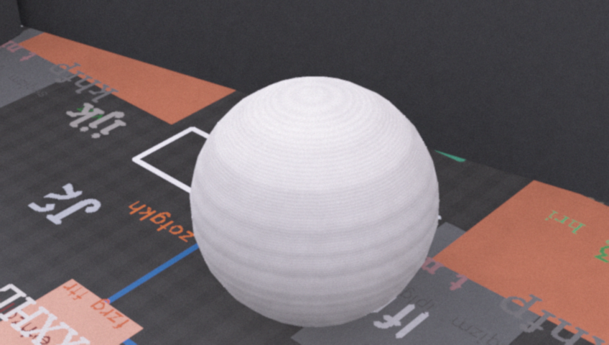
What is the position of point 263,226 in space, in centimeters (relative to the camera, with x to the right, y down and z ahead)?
(-1.0, 1.3, 26.7)

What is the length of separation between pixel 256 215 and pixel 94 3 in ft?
0.645

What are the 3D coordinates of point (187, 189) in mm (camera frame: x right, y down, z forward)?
(-39, 6, 362)

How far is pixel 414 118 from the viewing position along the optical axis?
1.234 ft

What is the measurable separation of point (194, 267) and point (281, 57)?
0.326 feet

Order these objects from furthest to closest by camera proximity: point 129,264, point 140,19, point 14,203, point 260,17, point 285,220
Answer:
point 140,19 > point 260,17 > point 14,203 > point 129,264 > point 285,220

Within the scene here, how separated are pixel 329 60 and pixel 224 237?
0.126m

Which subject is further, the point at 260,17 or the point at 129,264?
the point at 260,17

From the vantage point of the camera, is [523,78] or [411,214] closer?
[411,214]

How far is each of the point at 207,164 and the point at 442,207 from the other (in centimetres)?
9.9

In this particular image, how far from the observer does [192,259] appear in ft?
1.088

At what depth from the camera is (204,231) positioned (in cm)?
28.1

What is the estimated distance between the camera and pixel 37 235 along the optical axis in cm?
34.3

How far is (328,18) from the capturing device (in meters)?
0.375

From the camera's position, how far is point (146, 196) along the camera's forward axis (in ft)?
1.178

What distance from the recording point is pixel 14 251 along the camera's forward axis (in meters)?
0.336

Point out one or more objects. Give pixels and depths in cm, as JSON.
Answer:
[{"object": "ball", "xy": [314, 201], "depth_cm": 26.4}]

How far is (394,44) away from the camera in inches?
14.38
